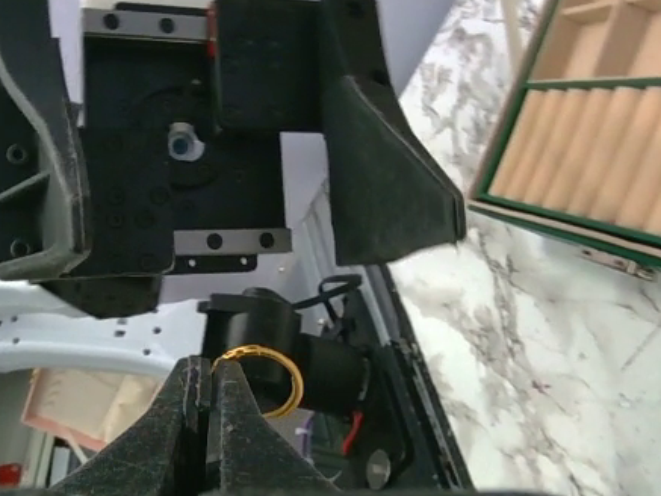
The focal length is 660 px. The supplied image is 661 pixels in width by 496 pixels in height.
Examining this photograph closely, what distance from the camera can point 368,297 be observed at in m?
0.602

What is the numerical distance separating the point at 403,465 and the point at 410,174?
34.1cm

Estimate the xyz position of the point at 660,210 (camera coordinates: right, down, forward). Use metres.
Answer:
(0.134, -0.015, 0.291)

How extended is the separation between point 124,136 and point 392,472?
35.4cm

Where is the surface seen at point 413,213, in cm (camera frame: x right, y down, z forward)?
(2.2, -0.9, 19.0)

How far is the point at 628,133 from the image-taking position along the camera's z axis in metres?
0.320

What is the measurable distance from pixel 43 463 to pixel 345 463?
7.383 ft

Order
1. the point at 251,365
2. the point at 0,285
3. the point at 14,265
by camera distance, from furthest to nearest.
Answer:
the point at 251,365
the point at 0,285
the point at 14,265

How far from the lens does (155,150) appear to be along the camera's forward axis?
22.1cm

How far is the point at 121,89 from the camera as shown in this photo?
0.232 metres

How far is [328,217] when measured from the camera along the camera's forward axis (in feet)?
2.467

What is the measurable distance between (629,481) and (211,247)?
0.770 feet

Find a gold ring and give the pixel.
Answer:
(294, 375)

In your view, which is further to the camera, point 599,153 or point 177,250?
point 599,153

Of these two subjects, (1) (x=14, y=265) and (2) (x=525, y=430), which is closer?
(1) (x=14, y=265)

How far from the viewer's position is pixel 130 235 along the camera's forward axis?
0.705ft

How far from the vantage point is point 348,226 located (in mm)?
227

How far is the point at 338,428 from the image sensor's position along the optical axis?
0.585 meters
